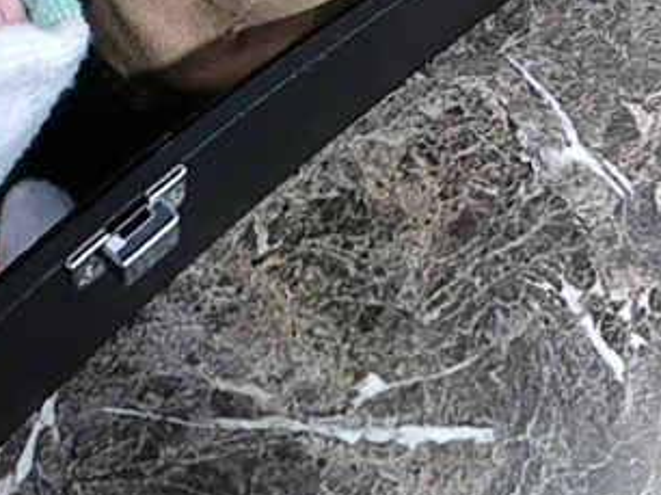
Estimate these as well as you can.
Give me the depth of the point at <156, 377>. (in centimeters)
20.6cm
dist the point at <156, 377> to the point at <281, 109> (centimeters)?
8.5cm
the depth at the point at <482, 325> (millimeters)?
233mm
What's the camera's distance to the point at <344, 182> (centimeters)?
24.0cm
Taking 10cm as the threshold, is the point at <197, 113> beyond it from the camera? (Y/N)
Y
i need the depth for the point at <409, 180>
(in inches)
9.7in
